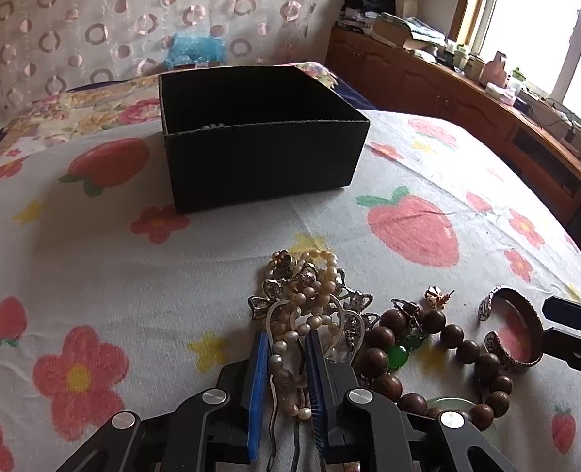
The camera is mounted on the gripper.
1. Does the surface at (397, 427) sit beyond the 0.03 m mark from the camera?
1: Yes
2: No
1: Yes
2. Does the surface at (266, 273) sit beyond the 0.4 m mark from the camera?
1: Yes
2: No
2: No
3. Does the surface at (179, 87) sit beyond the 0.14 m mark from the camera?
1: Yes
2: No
1: Yes
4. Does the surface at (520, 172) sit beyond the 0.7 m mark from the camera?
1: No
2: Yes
2: Yes
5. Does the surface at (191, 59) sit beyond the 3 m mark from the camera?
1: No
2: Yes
1: No
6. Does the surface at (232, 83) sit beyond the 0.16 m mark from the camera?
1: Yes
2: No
1: Yes
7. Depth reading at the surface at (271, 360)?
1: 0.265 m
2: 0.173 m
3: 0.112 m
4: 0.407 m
3: 0.112 m
